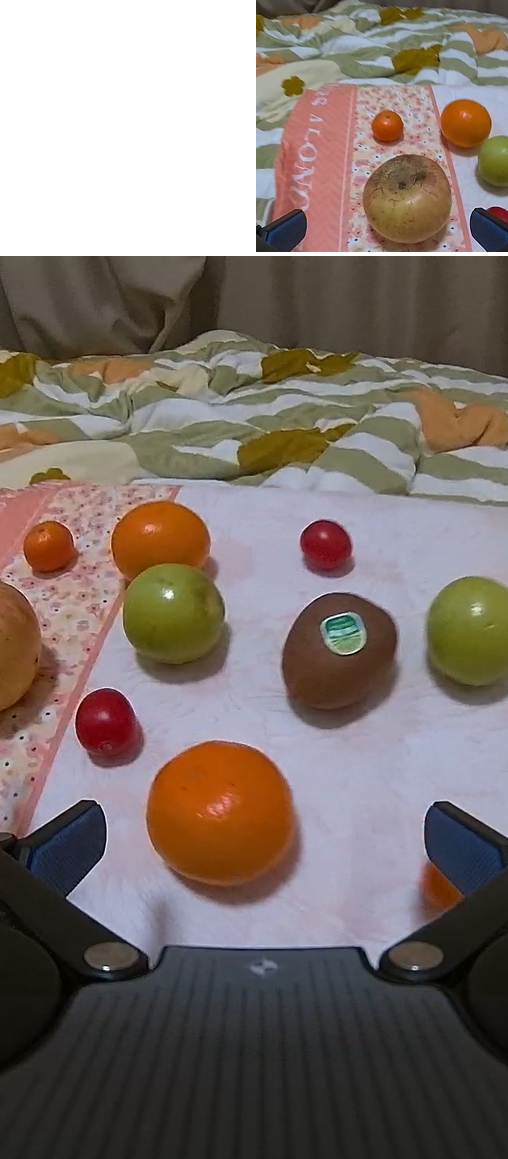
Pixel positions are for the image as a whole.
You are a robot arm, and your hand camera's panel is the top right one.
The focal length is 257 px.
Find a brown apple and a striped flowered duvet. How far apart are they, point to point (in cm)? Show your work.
Brown apple: at (406, 198), depth ≈ 17.8 cm
Striped flowered duvet: at (354, 45), depth ≈ 81.9 cm
Offset across the image ≈ 42.4 cm
Depth offset = 81.9 - 17.8 = 64.1 cm
Distance = √(offset across the image² + depth offset²) = √(42.4² + 64.1²) = 76.9 cm
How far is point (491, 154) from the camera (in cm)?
22.9
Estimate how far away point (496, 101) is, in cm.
34.8
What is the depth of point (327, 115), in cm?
31.9
